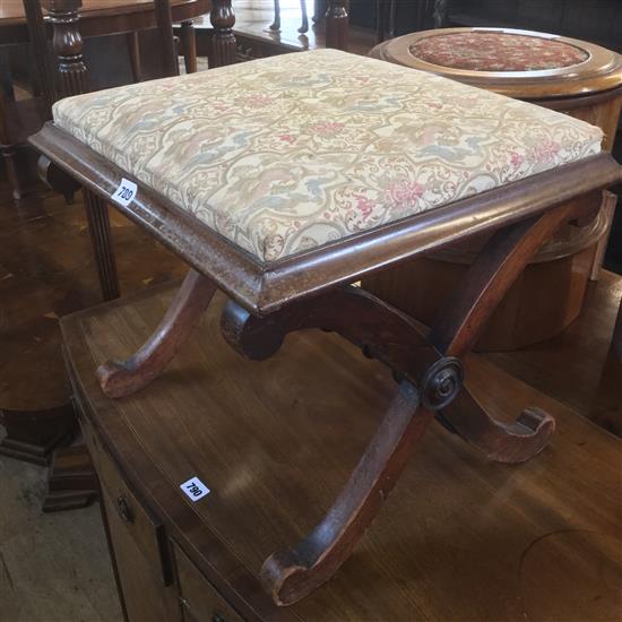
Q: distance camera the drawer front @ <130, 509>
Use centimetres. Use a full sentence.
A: Along the camera's viewing axis, the drawer front @ <130, 509> is 142.8 centimetres out.
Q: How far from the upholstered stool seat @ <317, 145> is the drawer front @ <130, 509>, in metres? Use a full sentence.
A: The Euclidean distance from the drawer front @ <130, 509> to the upholstered stool seat @ <317, 145> measures 0.555 metres.
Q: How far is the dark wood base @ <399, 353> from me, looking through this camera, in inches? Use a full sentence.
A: From the lens, the dark wood base @ <399, 353> is about 47.7 inches away.
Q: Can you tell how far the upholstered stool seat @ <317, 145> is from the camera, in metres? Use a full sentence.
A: Seen from the camera, the upholstered stool seat @ <317, 145> lies at a depth of 1.148 metres.
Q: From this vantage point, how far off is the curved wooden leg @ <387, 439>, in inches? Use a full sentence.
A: The distance between the lens and the curved wooden leg @ <387, 439> is 48.0 inches.
